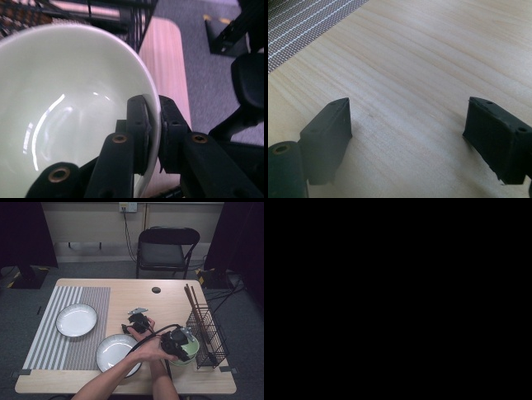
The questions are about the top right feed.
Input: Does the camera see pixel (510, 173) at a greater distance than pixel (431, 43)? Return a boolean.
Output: false
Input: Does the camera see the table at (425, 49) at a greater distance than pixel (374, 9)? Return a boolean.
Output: false
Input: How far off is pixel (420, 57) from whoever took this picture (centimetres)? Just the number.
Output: 13.6
